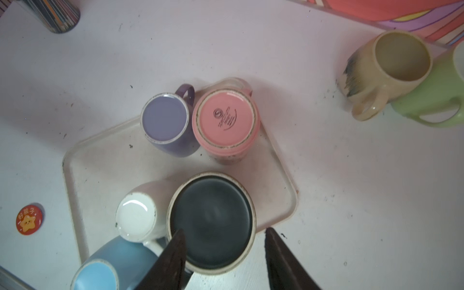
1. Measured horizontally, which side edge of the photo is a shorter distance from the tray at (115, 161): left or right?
left
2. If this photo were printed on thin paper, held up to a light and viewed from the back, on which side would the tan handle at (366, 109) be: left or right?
left
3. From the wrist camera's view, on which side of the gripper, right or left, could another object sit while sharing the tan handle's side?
right
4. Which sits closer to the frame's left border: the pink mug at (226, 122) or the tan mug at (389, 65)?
the pink mug
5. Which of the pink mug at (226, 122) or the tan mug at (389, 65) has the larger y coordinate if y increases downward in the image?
the pink mug
